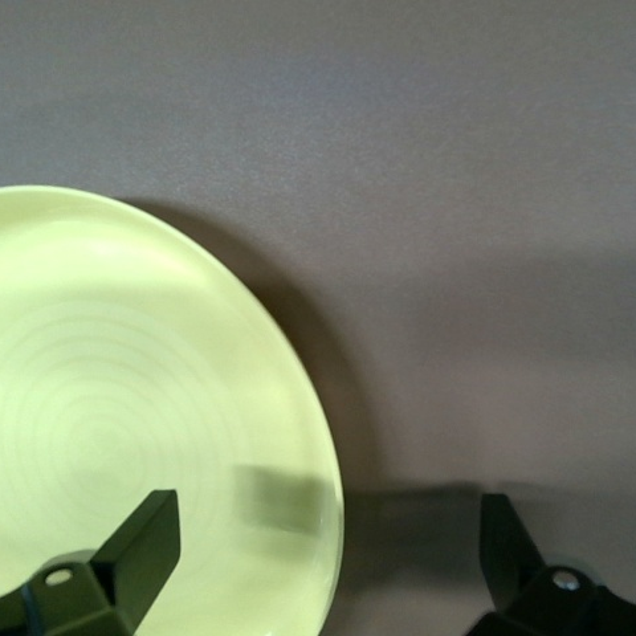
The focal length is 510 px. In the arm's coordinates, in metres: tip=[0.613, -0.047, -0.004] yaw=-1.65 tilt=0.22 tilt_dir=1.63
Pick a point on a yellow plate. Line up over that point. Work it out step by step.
Yellow plate: pixel (114, 367)
Where the gripper would land: (335, 506)
Gap right in the picture ≈ -0.072 m
Gap up in the picture ≈ 0.044 m
Picture right, in the arm's axes = (cos(yaw), sin(yaw)) = (cos(-1.65), sin(-1.65)) = (-0.079, -0.997)
Picture up, in the arm's axes = (-sin(yaw), cos(yaw)) = (0.997, -0.079)
Move = gap right × picture right + gap up × picture up = -0.072 × (-0.079, -0.997) + 0.044 × (0.997, -0.079) = (0.050, 0.068) m
New position = tip + move = (0.613, -0.047) + (0.050, 0.068) = (0.663, 0.021) m
Distance to move = √(0.050² + 0.068²) = 0.084 m
Lined up to begin with (within 0.02 m)? 0.084 ≥ 0.02, so no
